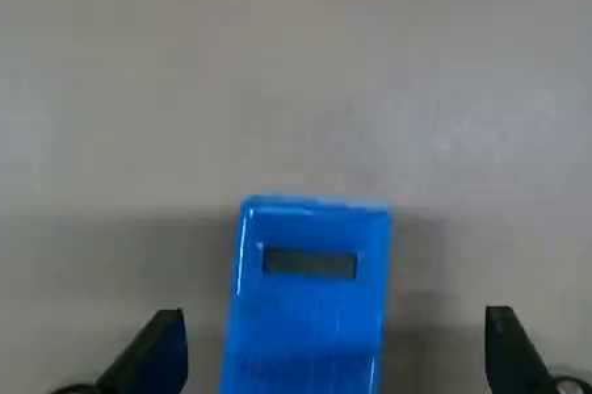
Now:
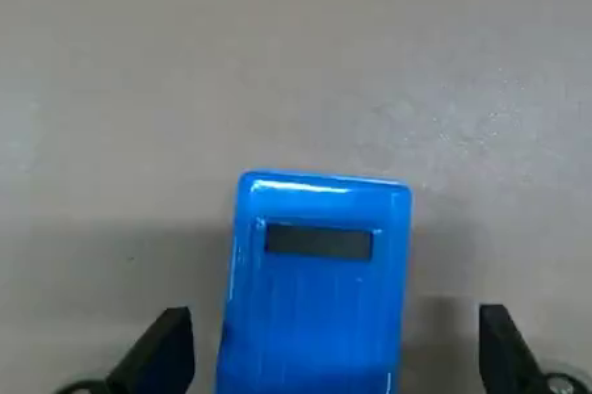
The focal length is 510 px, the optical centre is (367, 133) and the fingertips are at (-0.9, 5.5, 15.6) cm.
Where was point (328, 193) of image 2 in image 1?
[318, 221]
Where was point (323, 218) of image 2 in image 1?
[313, 243]
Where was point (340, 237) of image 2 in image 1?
[328, 258]
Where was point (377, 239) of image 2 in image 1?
[360, 260]
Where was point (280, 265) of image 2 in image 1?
[275, 282]
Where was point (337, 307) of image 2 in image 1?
[325, 316]
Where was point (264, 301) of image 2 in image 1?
[260, 310]
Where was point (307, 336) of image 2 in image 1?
[298, 341]
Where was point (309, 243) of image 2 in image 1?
[300, 263]
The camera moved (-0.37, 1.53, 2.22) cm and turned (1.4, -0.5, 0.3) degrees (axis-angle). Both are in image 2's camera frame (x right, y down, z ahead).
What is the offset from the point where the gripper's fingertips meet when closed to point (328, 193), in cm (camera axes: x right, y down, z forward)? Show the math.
Match in image 1: (318, 221)
Lens distortion: small
Corrected for the turn = (318, 221) rotated by (-1.4, 0.5, -0.3) degrees = (323, 234)
Parallax in y = 234 − 193 = 41 px
Pixels from centre = 234 − 133 = 101 px
Depth = (focal length × move down − pixels from centre × move ahead) ÷ parallax = (510 × 1.53 − 101 × 2.22) ÷ 41 = (780.3 − 224.22) ÷ 41 = 556.08 ÷ 41 = 13.6 cm
Right of the camera = (x − centre x) × depth ÷ focal length = (328 − 367) × 13.6 ÷ 510 = -1.0 cm
Down from the camera = (y − centre y) × depth ÷ focal length = (193 − 133) × 13.6 ÷ 510 = 1.6 cm
From the fingertips = (right, down, depth) − fingertips = (-1.0, 1.6, 13.6) − (-0.9, 5.5, 15.6) = (-0.1, -3.9, -2.0) cm
Would the fingertips close on that exact spot? no
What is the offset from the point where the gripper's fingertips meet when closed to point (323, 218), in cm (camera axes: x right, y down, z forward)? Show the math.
Match in image 1: (313, 243)
Lens distortion: small
Corrected for the turn = (313, 243) rotated by (-1.4, 0.5, -0.3) degrees = (318, 256)
Parallax in y = 256 − 218 = 38 px
Pixels from centre = 256 − 133 = 123 px
Depth = (focal length × move down − pixels from centre × move ahead) ÷ parallax = (510 × 1.53 − 123 × 2.22) ÷ 38 = (780.3 − 273.06) ÷ 38 = 507.24 ÷ 38 = 13.3 cm
Right of the camera = (x − centre x) × depth ÷ focal length = (323 − 367) × 13.3 ÷ 510 = -1.1 cm
Down from the camera = (y − centre y) × depth ÷ focal length = (218 − 133) × 13.3 ÷ 510 = 2.2 cm
From the fingertips = (right, down, depth) − fingertips = (-1.1, 2.2, 13.3) − (-0.9, 5.5, 15.6) = (-0.2, -3.3, -2.3) cm
Would the fingertips close on that exact spot? no
